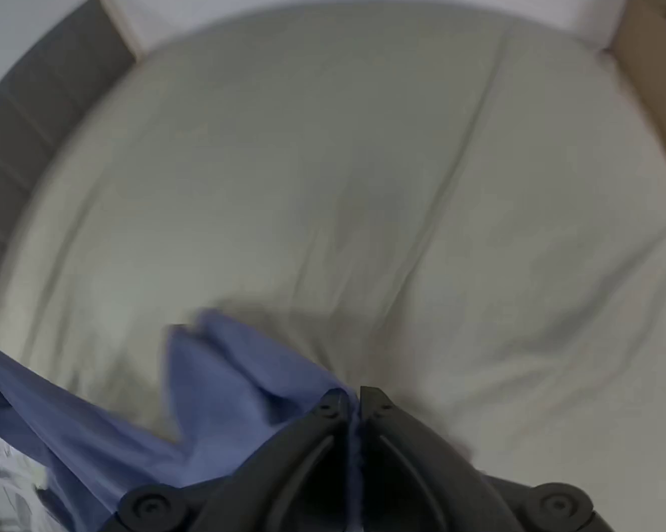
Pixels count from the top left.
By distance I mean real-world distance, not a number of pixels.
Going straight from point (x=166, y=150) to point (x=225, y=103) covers 4.3 inches.
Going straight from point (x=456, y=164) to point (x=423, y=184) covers 1.7 inches.
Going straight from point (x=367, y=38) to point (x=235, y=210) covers 14.7 inches.
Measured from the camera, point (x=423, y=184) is 9.5 inches away.
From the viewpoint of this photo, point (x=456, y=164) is 9.6 inches away.
